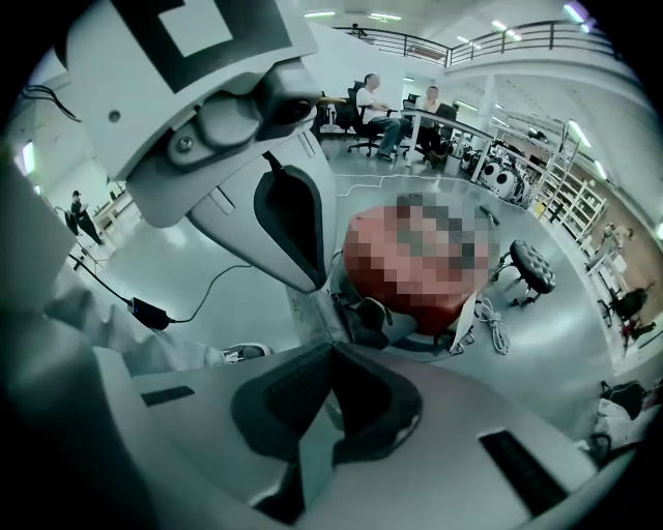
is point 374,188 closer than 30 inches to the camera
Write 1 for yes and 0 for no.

0

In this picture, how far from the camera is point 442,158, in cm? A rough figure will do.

Estimated at 180 centimeters.

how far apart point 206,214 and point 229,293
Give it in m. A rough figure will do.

~0.68 meters

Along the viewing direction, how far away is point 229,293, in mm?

I'd estimate 608 millimeters.

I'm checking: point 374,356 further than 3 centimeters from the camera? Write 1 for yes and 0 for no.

1

